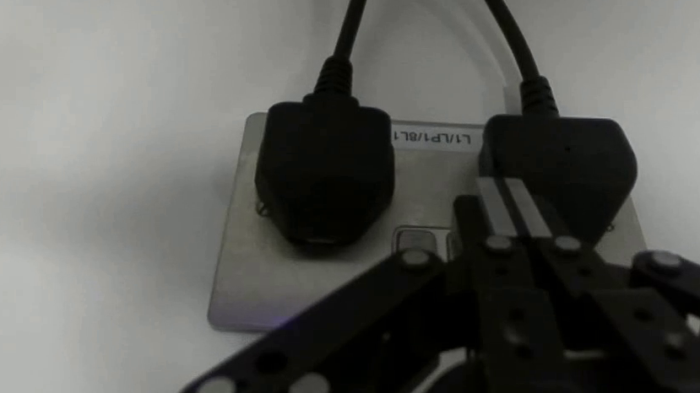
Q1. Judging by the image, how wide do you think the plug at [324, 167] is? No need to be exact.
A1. 0.05 m

